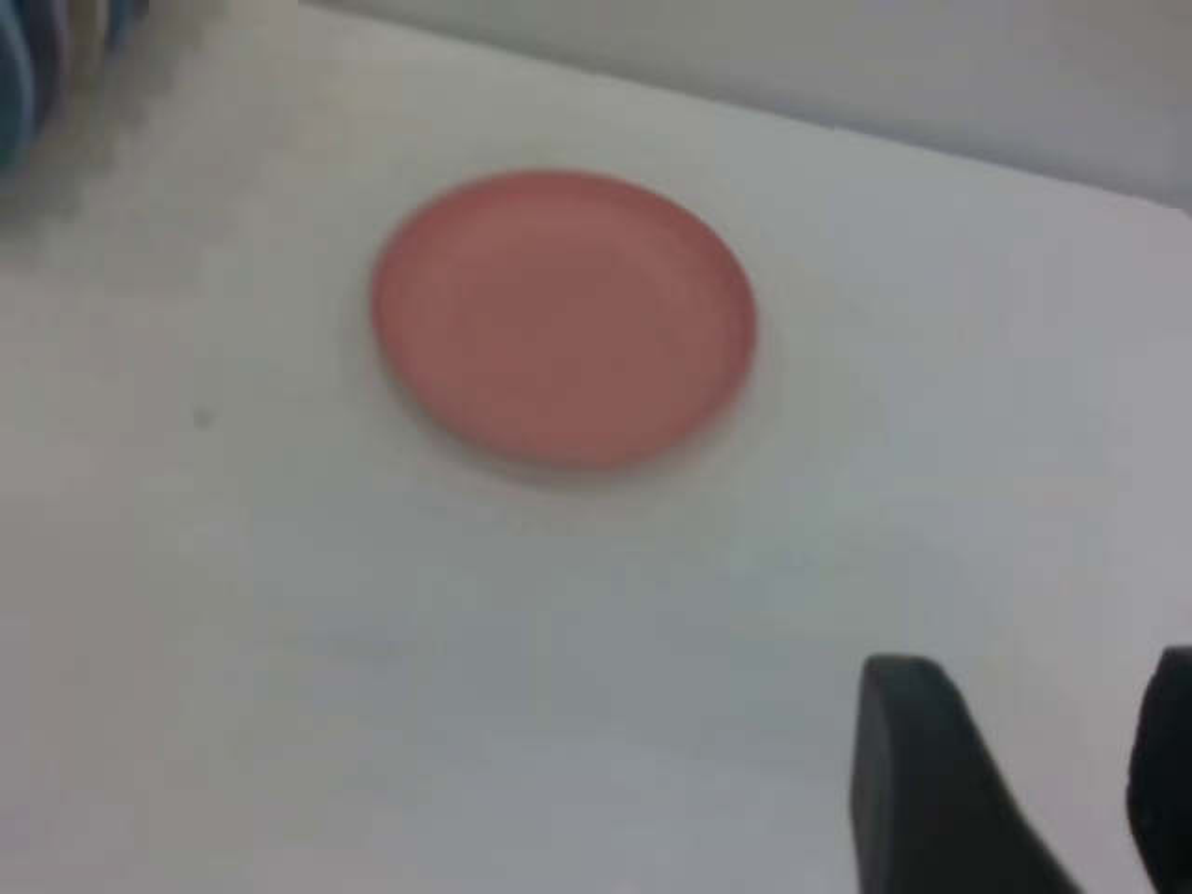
### Compared to 50 centimetres, is the pink plate at pixel <565, 315> wider?
Options: Yes | No
No

### What's the z-distance of the pink plate at pixel <565, 315> from the camera?
Options: 104.4 centimetres | 60.8 centimetres | 179.3 centimetres
60.8 centimetres

